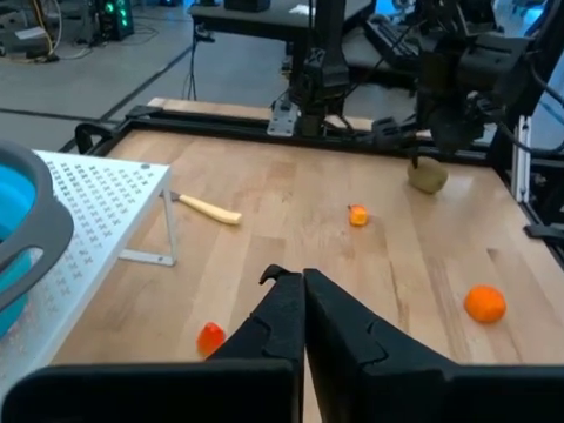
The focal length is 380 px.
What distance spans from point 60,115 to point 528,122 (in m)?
3.094

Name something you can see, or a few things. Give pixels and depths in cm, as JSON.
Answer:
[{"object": "fruit", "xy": [425, 176], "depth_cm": 64.5}]

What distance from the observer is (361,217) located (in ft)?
1.845

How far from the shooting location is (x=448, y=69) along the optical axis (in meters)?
0.500

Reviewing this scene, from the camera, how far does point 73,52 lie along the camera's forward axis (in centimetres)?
413.2

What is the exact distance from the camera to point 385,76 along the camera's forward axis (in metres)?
1.048

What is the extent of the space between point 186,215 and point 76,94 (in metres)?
3.281

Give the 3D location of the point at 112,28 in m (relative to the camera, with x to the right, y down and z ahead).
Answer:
(-2.097, -2.254, 4.582)

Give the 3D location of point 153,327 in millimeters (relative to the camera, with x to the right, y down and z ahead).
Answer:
(-137, 123, 397)

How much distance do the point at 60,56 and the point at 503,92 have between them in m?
4.695

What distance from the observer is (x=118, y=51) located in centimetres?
429.0

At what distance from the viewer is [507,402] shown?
0.121 ft

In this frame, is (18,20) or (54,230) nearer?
(54,230)

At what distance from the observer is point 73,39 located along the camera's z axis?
446.3cm

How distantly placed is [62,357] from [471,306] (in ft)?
1.450

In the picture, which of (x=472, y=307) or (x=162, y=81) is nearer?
(x=472, y=307)

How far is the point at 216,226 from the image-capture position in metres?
0.544

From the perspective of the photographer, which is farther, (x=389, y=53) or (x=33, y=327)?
(x=389, y=53)
